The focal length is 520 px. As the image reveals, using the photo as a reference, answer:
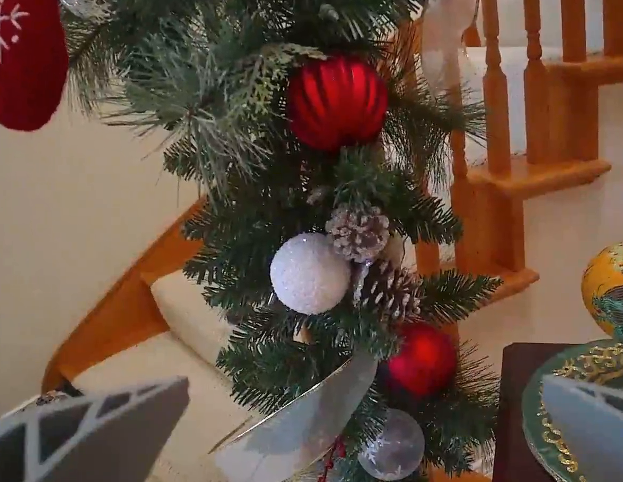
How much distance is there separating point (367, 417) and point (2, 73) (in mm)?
418

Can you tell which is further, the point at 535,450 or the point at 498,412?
the point at 498,412

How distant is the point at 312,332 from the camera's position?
1.617 feet

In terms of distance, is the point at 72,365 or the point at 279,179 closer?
the point at 279,179

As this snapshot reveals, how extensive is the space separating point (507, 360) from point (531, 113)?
62.9 cm

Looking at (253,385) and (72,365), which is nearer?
(253,385)

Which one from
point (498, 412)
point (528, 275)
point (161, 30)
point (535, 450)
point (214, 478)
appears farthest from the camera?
point (214, 478)

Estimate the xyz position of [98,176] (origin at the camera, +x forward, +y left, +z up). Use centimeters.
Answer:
(172.4, 70.5, 21.4)

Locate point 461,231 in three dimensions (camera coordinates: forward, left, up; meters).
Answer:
(0.480, -0.140, 0.009)

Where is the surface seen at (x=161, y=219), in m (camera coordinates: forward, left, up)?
(1.915, 0.552, 0.079)

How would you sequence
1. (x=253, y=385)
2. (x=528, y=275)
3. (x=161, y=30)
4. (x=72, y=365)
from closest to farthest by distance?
(x=161, y=30) < (x=253, y=385) < (x=528, y=275) < (x=72, y=365)

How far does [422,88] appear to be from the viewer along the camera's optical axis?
41.2 centimetres

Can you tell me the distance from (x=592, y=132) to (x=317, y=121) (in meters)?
0.786

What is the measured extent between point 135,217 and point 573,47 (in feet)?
4.865

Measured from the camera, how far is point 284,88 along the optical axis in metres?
0.363

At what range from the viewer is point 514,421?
0.446 m

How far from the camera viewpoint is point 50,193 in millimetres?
1631

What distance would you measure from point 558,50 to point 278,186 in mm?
825

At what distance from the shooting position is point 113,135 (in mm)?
1726

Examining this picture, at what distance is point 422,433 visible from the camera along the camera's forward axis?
55.8cm

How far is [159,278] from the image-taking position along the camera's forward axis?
6.144 ft

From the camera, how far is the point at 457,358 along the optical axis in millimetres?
494

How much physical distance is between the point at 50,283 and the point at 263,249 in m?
1.450
